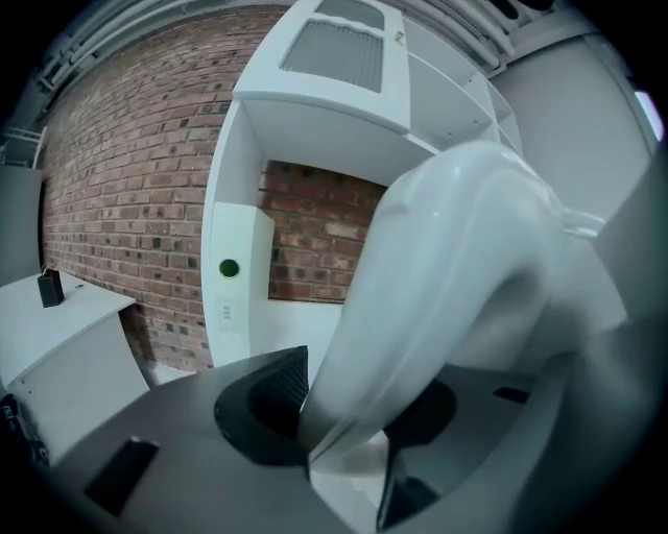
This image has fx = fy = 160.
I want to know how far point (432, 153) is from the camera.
Estimated at 9.8 inches.
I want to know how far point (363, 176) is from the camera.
17.8 inches from the camera.
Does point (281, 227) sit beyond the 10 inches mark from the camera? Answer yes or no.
Yes
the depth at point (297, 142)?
Roughly 11.8 inches from the viewpoint.
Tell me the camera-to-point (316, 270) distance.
Somewhere near 22.4 inches.
